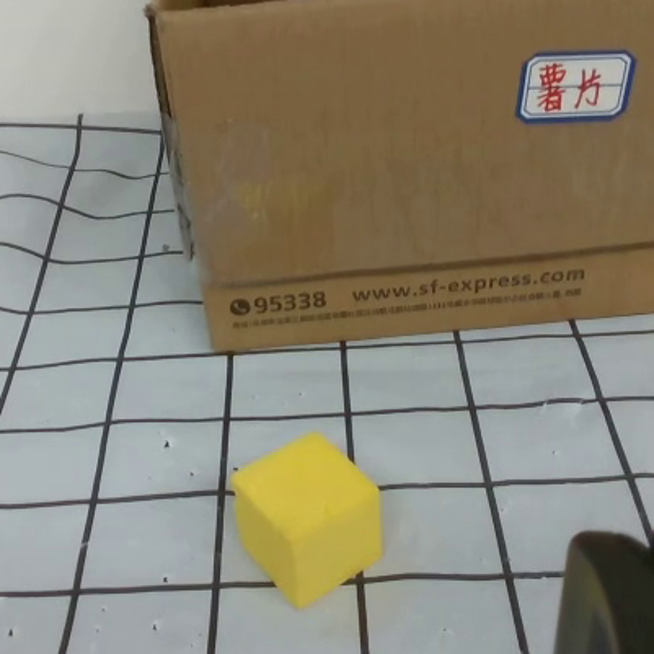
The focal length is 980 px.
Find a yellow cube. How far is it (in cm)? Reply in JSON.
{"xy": [305, 514], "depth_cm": 29.5}
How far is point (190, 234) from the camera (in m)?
0.368
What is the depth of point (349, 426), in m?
0.361
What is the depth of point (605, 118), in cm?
34.1
